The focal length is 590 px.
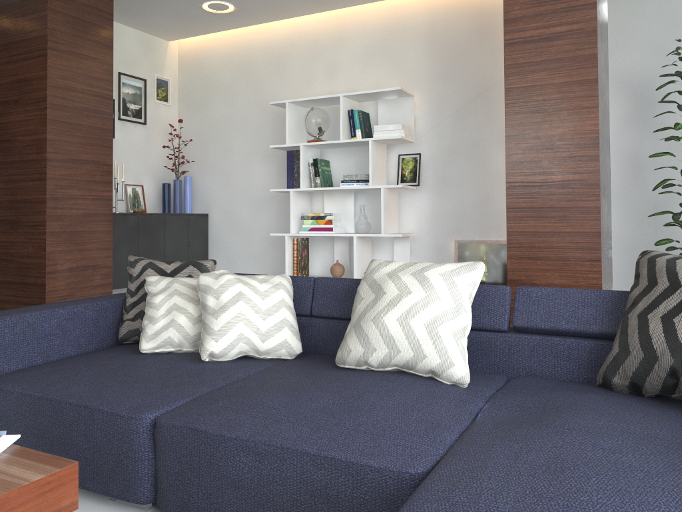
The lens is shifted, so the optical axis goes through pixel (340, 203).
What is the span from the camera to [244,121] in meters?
5.31

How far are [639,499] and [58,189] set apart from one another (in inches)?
153

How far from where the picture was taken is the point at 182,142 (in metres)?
5.64

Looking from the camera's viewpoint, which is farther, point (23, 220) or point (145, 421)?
point (23, 220)

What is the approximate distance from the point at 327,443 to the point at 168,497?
53cm

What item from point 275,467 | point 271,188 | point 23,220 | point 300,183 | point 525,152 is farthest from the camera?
point 271,188

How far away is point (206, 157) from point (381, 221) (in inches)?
79.9

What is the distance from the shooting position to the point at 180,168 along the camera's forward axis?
565cm

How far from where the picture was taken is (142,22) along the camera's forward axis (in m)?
5.04

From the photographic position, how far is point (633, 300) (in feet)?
6.14

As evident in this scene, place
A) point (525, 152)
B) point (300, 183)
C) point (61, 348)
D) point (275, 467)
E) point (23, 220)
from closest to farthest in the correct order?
1. point (275, 467)
2. point (61, 348)
3. point (525, 152)
4. point (23, 220)
5. point (300, 183)

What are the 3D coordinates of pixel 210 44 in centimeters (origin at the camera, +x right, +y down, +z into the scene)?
(-123, -149, 552)

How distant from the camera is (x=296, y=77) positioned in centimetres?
507

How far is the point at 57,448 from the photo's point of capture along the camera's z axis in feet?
6.06

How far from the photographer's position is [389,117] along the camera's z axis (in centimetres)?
463

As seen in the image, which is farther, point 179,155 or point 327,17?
point 179,155

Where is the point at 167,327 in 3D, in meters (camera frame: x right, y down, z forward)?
(-0.69, 0.50, 2.35)

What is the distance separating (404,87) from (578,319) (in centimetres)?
292

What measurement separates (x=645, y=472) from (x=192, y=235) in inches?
177

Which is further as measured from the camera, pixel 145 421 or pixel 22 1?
pixel 22 1

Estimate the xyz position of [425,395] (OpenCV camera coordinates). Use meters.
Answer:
(0.26, 0.58, 1.78)

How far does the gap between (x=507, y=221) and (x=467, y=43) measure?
72.2 inches

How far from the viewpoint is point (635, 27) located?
12.4 ft
